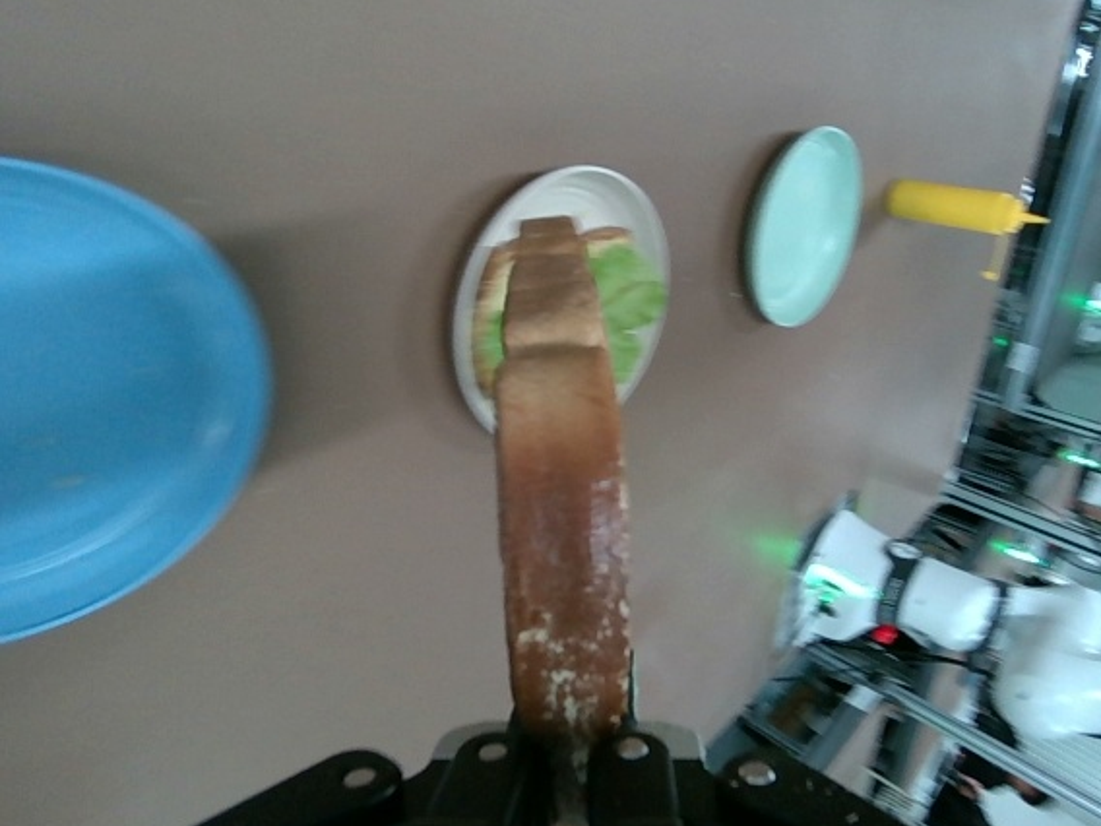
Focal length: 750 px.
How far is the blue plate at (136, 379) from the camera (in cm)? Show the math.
Physical size ≈ 18.3 cm
Edges: (135, 196), (135, 586)
Apparent size = 586 − 196 = 390 px
Distance from the camera = focal length × physical size ÷ apparent size = 750 × 18.3 ÷ 390 = 35.2 cm
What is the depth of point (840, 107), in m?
0.789
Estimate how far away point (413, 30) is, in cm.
40.0
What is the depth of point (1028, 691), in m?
0.959
